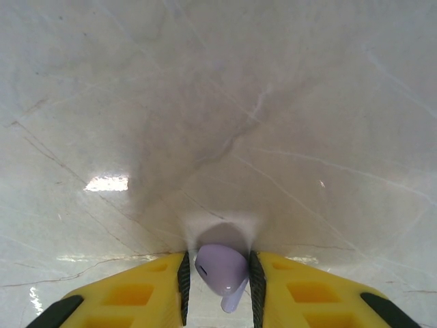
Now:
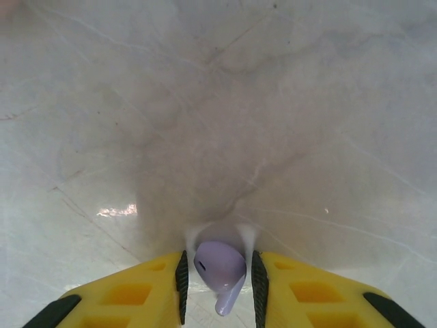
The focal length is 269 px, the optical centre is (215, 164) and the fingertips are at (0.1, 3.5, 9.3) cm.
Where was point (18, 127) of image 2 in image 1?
out of view
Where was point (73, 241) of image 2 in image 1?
[44, 190]
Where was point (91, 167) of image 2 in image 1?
[56, 94]
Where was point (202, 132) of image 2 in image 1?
[194, 47]
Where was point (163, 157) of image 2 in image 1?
[146, 81]
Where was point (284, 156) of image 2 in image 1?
[293, 81]
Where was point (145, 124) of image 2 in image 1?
[122, 35]
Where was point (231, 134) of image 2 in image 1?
[230, 50]
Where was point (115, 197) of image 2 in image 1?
[89, 134]
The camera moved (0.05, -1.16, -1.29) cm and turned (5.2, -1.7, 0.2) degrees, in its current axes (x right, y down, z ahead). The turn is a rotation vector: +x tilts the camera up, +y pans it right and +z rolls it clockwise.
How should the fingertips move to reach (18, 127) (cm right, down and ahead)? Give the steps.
In image 1: out of view, so can't triangulate
Depth: about 7.6 cm
Right of the camera = (x - centre x) * depth / focal length = (18 - 215) * 7.6 / 269 = -5.6 cm
Down from the camera = (y - centre y) * depth / focal length = (127 - 164) * 7.6 / 269 = -1.0 cm
From the fingertips = (right, down, depth) - fingertips = (-5.6, -1.0, 7.6) - (0.1, 3.5, 9.3) = (-5.7, -4.5, -1.7) cm
Would closing now pinch that exact spot? no
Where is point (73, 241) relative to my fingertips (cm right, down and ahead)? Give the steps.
In image 1: (44, 190)
Lens distortion: small
With the camera's turn undone = (44, 190) rotated by (-5.2, 1.7, -0.2) degrees = (53, 215)
Parallax in y = 215 - 241 = -26 px
Pixels from centre = 215 - 164 = 51 px
Depth = (focal length * move down - pixels from centre * move ahead) / parallax = (269 * (-1.16) - 51 * (-1.29)) / (-26) = (-312.04 - (-65.79)) / (-26) = -246.25 / (-26) = 9.5 cm
Right of the camera = (x - centre x) * depth / focal length = (73 - 215) * 9.5 / 269 = -5.0 cm
Down from the camera = (y - centre y) * depth / focal length = (241 - 164) * 9.5 / 269 = 2.7 cm
From the fingertips = (right, down, depth) - fingertips = (-5.0, 2.7, 9.5) - (0.1, 3.5, 9.3) = (-5.1, -0.8, 0.2) cm
Would closing now pinch that exact spot? no
